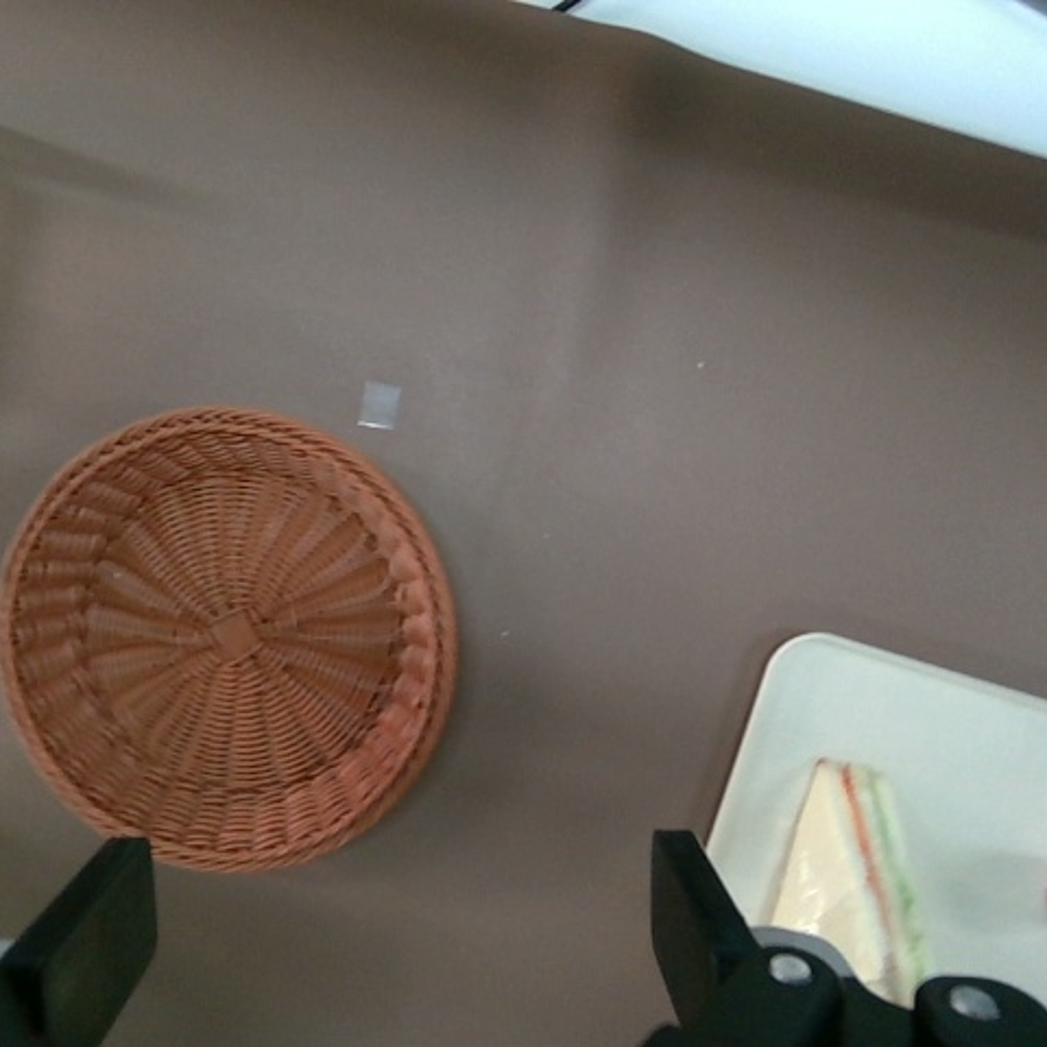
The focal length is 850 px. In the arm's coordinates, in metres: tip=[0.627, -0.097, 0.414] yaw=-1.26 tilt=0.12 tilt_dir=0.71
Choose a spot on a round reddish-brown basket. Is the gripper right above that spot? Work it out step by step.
Round reddish-brown basket: at (227, 648)
Where the gripper would land: (467, 576)
Offset right in the picture ≈ -0.162 m
Offset up in the picture ≈ -0.046 m
Picture right, in the arm's axes = (cos(yaw), sin(yaw)) = (cos(-1.26), sin(-1.26)) = (0.306, -0.952)
Picture up, in the arm's axes = (-sin(yaw), cos(yaw)) = (0.952, 0.306)
Move = offset right * picture right + offset up * picture up = -0.162 * (0.306, -0.952) + (-0.046) * (0.952, 0.306) = (-0.093, 0.140) m
Target = tip + move = (0.627, -0.097) + (-0.093, 0.140) = (0.534, 0.043) m
Length of the move = sqrt((-0.093)^2 + 0.140^2) = 0.168 m
Lined up (within 0.02 m)? 0.168 >= 0.02, so no
